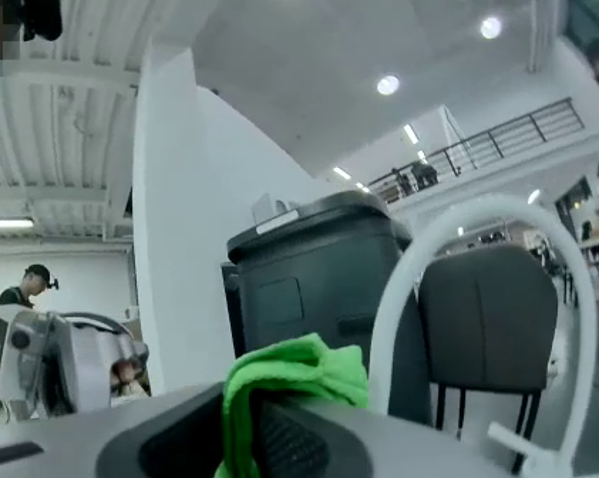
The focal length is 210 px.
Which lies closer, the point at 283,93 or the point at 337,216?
the point at 337,216

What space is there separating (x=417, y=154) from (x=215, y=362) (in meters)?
6.066

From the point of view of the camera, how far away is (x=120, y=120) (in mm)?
1341

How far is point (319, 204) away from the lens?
1.750ft

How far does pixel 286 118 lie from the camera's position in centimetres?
482.9

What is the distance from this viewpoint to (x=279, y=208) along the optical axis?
7.033 feet

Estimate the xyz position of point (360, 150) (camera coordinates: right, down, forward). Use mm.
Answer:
(1693, -2406, 5932)

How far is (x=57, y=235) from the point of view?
210.9 cm

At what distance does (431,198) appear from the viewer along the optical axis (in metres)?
4.812

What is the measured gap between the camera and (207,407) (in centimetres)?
6.6

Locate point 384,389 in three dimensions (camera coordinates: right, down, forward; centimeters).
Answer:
(6.4, 9.8, 12.6)

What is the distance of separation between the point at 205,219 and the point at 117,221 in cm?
275.6

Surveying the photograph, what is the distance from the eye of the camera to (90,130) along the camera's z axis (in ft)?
4.290

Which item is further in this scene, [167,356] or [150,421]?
[167,356]

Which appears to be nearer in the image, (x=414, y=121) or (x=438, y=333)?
(x=438, y=333)

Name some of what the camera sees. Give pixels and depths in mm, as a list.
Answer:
- cloth [290,376]: 80 mm

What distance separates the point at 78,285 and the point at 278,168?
136.74 inches

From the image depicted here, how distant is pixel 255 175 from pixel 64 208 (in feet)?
8.692
